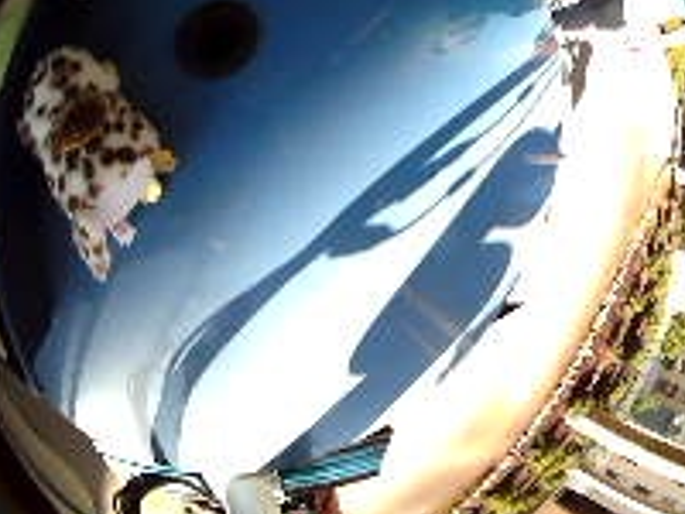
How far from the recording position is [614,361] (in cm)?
323.7

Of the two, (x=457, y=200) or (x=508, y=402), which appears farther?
(x=508, y=402)

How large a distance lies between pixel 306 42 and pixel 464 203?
256 millimetres

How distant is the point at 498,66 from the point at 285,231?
13.41 inches

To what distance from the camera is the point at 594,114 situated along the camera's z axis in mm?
1408

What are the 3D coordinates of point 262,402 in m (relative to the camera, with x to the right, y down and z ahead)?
(-0.104, 0.175, 0.299)

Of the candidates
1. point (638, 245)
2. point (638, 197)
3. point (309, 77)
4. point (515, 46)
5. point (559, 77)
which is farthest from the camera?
point (638, 245)

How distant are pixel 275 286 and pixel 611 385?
6.694 metres

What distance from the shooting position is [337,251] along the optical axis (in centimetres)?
26.5

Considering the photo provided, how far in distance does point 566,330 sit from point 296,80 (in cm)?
363.0

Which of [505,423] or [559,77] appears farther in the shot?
[505,423]

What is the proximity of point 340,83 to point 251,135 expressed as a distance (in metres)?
0.093

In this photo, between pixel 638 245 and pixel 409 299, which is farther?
pixel 638 245

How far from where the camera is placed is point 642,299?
2.966m

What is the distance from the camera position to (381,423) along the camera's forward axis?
38.7cm

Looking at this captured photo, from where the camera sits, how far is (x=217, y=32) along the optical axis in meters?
0.161

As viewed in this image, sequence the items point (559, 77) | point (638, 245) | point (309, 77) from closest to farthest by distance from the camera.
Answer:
point (309, 77), point (559, 77), point (638, 245)

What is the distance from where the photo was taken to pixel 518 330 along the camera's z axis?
1.902 metres

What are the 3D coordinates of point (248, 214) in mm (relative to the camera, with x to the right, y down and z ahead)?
(-84, -35, 227)

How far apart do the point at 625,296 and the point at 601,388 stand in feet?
6.864

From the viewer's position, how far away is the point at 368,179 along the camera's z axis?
24.8 cm

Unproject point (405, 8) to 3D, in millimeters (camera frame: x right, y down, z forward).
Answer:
(49, -259, 187)

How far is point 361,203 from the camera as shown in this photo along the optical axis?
255mm
